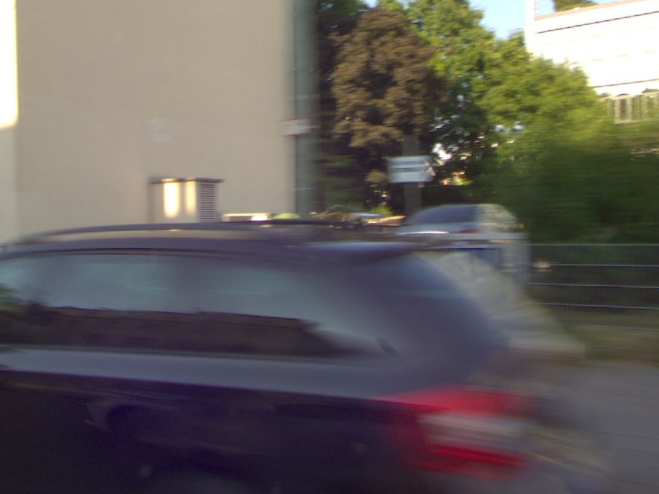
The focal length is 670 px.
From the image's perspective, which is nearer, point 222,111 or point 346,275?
point 346,275

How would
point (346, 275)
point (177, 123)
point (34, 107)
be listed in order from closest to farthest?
point (346, 275)
point (34, 107)
point (177, 123)

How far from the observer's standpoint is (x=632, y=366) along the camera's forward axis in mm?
6917

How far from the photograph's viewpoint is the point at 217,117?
69.9 ft

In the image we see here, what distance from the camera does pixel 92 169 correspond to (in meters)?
16.6

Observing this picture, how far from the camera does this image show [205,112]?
20721mm

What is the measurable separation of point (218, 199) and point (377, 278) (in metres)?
16.8

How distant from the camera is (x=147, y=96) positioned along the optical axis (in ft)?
60.3

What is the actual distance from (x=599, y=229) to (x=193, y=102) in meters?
14.3

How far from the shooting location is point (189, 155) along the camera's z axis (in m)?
20.0

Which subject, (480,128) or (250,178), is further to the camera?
(480,128)

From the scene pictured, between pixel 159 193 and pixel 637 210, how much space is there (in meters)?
13.2

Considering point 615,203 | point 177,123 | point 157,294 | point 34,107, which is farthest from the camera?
point 177,123

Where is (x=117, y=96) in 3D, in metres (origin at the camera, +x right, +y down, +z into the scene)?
(-5.76, -3.93, 17.42)

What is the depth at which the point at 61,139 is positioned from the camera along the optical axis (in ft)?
51.7

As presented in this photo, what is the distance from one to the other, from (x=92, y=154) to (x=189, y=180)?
264cm

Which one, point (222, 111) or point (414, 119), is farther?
point (414, 119)

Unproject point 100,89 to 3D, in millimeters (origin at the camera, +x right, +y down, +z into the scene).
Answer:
(-6033, -3996, 16842)

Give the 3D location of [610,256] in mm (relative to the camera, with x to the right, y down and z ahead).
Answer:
(3213, 107, 8243)

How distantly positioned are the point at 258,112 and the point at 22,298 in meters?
21.2

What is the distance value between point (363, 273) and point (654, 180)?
7088 millimetres

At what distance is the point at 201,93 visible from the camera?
67.4ft

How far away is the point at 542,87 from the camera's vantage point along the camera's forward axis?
34.9 metres
